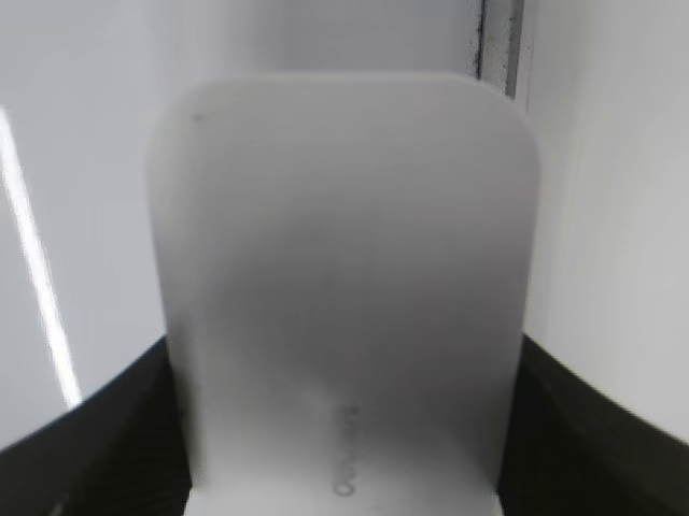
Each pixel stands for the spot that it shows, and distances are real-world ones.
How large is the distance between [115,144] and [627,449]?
0.198 m

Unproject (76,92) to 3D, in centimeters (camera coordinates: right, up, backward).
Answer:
(-10.2, 5.5, -20.1)

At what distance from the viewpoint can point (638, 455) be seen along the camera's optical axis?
0.220 ft

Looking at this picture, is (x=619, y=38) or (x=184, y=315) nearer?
(x=184, y=315)

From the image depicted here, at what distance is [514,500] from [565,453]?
0.027m

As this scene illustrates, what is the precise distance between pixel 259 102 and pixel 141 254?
0.166m

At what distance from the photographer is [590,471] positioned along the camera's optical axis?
0.066 metres

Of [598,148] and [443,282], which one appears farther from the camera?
[598,148]

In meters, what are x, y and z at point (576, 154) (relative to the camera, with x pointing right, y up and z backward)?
(0.091, 0.034, -0.211)

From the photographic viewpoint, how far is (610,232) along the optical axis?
22.2cm

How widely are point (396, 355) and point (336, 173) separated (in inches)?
1.27

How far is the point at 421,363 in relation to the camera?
8.9 centimetres

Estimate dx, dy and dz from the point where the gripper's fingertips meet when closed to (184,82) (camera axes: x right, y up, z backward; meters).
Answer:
(-0.060, 0.084, -0.078)

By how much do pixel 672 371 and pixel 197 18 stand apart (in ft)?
0.829

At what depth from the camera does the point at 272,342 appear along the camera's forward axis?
8.8 centimetres

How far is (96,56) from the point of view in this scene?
7.72 inches

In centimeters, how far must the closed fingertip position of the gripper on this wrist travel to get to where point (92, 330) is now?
16.1

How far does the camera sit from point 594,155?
0.211 metres

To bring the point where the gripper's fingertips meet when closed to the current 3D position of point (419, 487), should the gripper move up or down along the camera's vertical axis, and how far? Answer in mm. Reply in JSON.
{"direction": "down", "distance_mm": 20}

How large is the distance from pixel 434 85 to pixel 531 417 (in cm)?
5.4

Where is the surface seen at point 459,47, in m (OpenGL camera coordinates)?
(0.041, 0.070, -0.194)

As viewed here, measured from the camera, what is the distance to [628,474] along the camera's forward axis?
0.062 metres

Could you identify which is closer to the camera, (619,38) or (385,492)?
(385,492)

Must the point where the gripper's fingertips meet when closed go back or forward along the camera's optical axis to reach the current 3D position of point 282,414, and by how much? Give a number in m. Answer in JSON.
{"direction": "back", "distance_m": 0.029}

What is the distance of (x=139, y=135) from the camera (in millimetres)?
206
